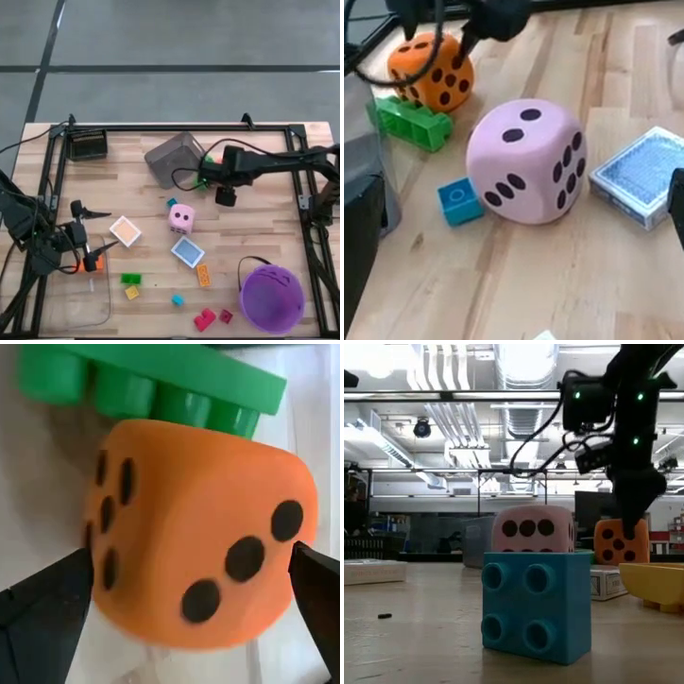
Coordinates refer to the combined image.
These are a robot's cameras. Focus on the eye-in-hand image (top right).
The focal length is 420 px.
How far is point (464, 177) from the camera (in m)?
0.390
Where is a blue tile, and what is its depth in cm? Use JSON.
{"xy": [653, 171], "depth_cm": 35.1}
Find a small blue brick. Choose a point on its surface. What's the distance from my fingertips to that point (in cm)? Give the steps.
Where the fingertips would meet: pixel (531, 187), depth ≈ 11.0 cm
Small blue brick: pixel (458, 199), depth ≈ 36.9 cm
Ahead = object depth - fingertip depth = 36.9 - 11.0 = 25.9 cm
Right of the fingertips ≈ -4.0 cm
Down from the fingertips ≈ 5.7 cm
Straight-line distance = sqrt(ahead^2 + right^2 + down^2) = sqrt(25.9^2 + (-4.0)^2 + 5.7^2) = 26.8 cm
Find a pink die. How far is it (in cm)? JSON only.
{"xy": [525, 162], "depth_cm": 30.3}
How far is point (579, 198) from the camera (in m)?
0.369
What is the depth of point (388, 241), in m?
0.380
